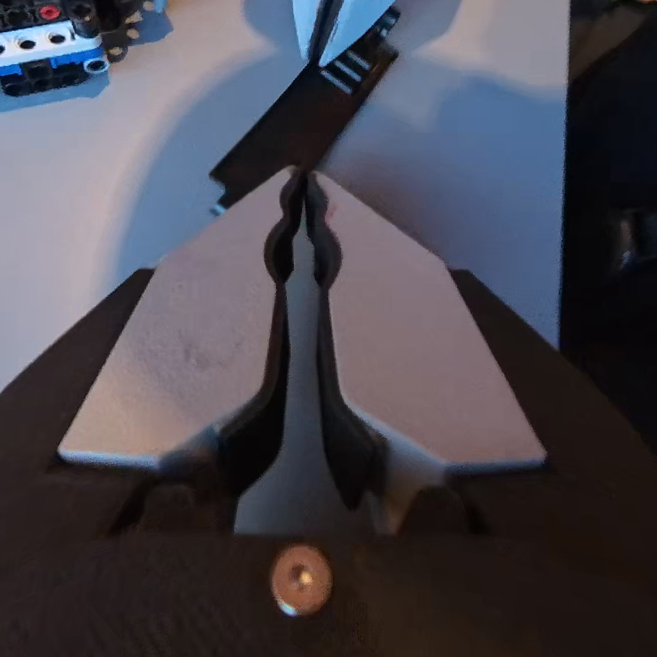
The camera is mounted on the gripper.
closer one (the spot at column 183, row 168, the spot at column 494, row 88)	spot at column 183, row 168
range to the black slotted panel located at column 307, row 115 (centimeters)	16.4
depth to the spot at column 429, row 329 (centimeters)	8.6
